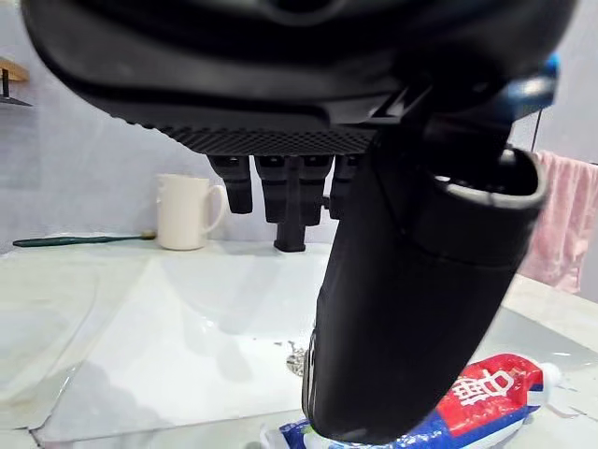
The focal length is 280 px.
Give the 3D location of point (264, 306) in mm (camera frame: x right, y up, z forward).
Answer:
(-82, -115, 464)

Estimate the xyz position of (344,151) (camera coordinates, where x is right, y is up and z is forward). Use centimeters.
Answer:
(0.9, 2.6, 8.8)

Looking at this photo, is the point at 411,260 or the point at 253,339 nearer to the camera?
the point at 411,260

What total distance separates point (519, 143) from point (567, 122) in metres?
0.18

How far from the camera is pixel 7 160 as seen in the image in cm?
44.3

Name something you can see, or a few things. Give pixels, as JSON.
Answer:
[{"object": "tube", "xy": [467, 403]}]

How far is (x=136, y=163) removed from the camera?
1.642ft

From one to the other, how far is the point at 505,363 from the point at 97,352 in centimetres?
30.4

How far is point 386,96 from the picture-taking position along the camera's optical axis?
0.05 m

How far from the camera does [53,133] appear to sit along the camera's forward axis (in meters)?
0.46

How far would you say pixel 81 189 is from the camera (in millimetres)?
484

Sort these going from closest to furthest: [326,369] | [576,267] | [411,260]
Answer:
[411,260], [326,369], [576,267]

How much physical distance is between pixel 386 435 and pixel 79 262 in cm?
46.4

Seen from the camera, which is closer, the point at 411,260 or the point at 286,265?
the point at 411,260

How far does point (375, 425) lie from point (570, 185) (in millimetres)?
912

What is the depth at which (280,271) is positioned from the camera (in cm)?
49.7

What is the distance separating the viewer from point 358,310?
5.4cm

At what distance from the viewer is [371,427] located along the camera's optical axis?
6.5cm
